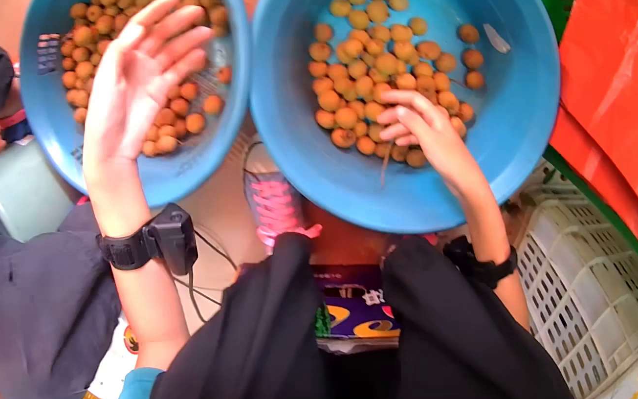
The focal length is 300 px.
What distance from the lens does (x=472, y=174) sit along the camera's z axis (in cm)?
26.3

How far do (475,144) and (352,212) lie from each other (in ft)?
0.677

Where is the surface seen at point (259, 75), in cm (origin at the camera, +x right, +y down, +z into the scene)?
(-5.6, -12.0, 27.0)

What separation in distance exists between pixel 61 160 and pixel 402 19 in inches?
20.81

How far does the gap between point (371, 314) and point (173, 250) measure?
32.4 cm

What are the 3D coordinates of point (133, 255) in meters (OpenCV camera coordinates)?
(-0.164, 0.053, 0.228)

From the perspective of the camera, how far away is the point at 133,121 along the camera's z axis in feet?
0.676

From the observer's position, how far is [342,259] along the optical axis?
535mm

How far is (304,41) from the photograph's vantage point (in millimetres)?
331

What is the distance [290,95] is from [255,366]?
28.2cm

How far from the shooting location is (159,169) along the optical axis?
0.382 metres

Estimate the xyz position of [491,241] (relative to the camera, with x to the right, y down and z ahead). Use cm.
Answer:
(18.0, 4.4, 27.2)

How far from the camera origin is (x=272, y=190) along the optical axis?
0.417 m

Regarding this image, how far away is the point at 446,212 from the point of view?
36.0 cm

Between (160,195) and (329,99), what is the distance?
0.809 ft

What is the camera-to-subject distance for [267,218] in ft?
1.390

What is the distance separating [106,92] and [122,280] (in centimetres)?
18.3

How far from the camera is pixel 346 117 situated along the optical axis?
0.370 metres
